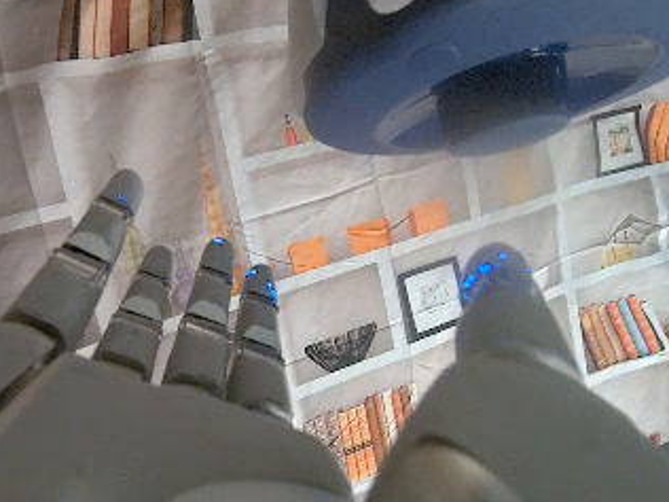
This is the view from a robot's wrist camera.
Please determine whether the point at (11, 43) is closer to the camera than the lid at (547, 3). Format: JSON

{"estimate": false}

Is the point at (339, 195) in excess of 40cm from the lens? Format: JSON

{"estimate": true}

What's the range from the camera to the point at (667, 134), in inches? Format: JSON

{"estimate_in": 36.0}

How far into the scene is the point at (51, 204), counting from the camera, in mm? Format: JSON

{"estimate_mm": 513}

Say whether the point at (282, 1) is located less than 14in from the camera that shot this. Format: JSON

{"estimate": false}

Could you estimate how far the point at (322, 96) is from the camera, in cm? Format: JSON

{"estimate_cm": 17.5}

